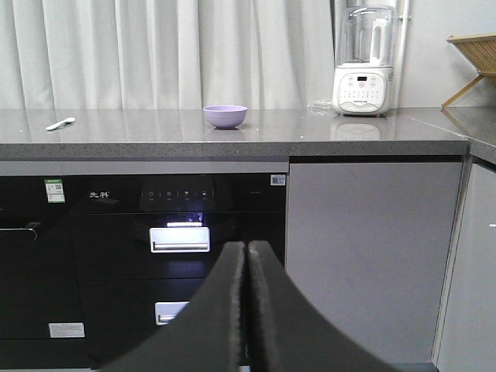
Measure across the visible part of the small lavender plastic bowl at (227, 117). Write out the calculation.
Physical size ≈ 11.6 cm
Edge pixels: (205, 117), (245, 117)
Size in the image = 245 - 205 = 40 px
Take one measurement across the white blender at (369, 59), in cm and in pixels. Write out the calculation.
Physical size ≈ 19.0 cm
Edge pixels: (336, 58), (393, 61)
Size in the image = sqrt((393 - 336)^2 + (61 - 58)^2) = 57 px
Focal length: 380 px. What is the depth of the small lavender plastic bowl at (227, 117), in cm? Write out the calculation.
Depth = focal length * physical size / size in the image = 380 * 11.6 / 40 = 110.2 cm
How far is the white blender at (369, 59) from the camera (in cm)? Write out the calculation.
Depth = focal length * physical size / size in the image = 380 * 19.0 / 57 = 126.7 cm
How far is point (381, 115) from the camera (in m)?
1.37
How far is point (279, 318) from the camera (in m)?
0.08
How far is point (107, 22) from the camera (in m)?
1.50
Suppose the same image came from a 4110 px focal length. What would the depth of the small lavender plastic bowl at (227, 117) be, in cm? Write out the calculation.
Depth = focal length * physical size / size in the image = 4110 * 11.6 / 40 = 1191.9 cm
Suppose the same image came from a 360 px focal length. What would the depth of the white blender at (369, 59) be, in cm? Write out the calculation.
Depth = focal length * physical size / size in the image = 360 * 19.0 / 57 = 120.0 cm
